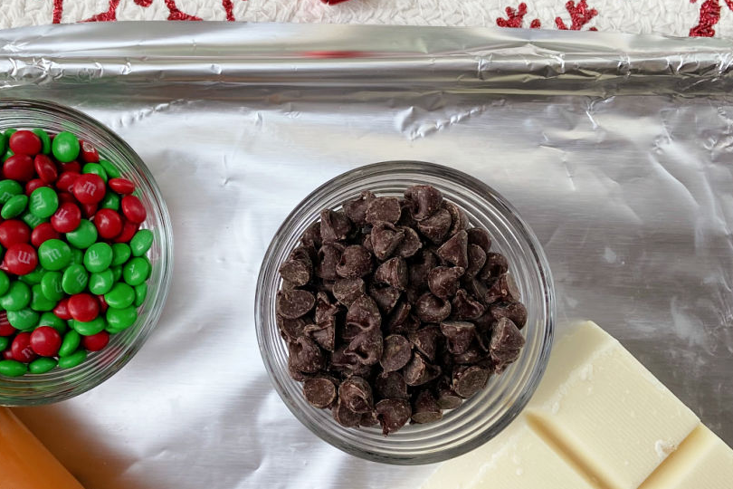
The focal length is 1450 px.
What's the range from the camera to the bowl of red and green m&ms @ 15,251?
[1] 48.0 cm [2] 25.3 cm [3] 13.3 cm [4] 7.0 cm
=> 1
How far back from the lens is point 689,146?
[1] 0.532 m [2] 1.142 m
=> 1
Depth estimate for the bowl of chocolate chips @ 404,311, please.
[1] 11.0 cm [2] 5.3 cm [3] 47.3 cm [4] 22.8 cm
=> 3
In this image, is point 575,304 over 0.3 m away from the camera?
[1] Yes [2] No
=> 1
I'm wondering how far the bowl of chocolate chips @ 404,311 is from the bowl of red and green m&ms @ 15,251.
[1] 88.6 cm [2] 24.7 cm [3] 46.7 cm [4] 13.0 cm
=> 4
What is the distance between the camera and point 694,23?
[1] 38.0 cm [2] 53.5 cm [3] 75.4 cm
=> 2
